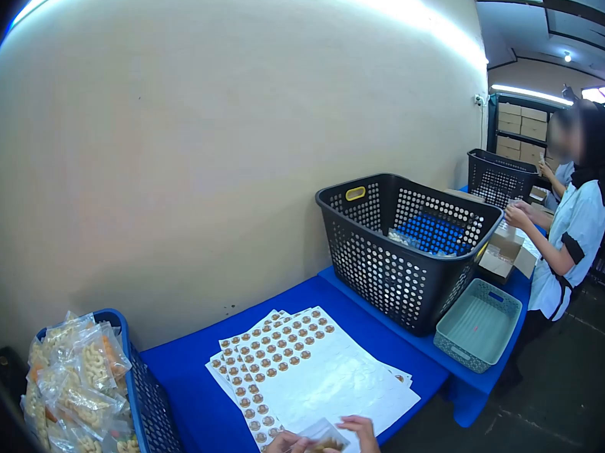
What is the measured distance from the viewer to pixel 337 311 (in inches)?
30.35

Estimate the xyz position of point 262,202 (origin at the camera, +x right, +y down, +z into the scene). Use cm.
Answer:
(-12.7, -7.5, 73.0)

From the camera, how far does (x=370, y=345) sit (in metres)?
0.637

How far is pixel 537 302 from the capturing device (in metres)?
0.487

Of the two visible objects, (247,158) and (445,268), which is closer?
(445,268)

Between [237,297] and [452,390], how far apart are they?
787 mm

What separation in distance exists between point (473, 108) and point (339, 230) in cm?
169.8

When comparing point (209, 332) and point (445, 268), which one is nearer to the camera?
point (445, 268)

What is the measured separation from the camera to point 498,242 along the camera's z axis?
2.752ft

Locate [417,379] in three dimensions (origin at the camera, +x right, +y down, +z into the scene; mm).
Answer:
(308, 433, 494)

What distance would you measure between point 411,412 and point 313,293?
0.558 metres

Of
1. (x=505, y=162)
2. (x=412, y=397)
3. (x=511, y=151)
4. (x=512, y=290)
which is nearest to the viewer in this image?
(x=412, y=397)

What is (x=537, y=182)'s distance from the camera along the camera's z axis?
932mm

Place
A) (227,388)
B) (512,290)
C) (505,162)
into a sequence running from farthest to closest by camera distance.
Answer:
(505,162)
(512,290)
(227,388)

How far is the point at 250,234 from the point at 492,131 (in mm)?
2457

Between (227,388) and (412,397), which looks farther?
(227,388)

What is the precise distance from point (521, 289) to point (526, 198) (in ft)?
2.547

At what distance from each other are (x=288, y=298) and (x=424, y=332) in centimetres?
50.0

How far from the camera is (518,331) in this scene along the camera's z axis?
472 mm

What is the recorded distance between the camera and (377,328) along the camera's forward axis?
67.5 cm

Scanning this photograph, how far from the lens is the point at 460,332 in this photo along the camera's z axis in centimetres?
56.5

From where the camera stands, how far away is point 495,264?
0.662 meters

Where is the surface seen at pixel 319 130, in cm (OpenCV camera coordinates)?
(5.4, -31.7, 73.4)
